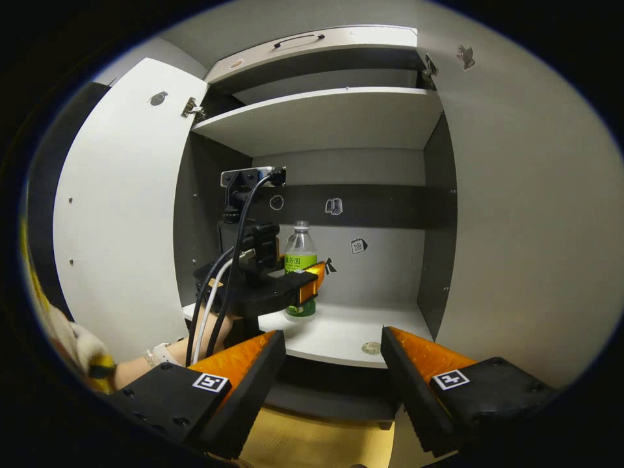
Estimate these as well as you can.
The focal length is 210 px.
Query: Find the depth of the spot at (346, 219). Answer in cm. Format: JSON
Result: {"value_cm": 47.5}
Query: Who is nearer to the camera, the spot at (168, 340) or the spot at (231, 377)? Format: JSON
Result: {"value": "spot at (231, 377)"}
Query: depth of the spot at (326, 297) relative to the spot at (293, 117), how much more
Answer in cm. Format: JSON
Result: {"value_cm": 17.0}
Query: What's the camera depth reading for the spot at (224, 156), in cm? Format: JSON
Result: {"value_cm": 46.4}
Query: I'd like to know the distance between the spot at (168, 340) and the spot at (293, 117). Answer in cm. Format: JSON
Result: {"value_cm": 55.3}
Query: What's the spatial distance between the spot at (346, 219) and the spot at (231, 377), in cm? Format: JSON
Result: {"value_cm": 43.5}
Query: How far is the spot at (303, 160) away from the spot at (326, 297), in cm? Format: JSON
Result: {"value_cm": 40.0}
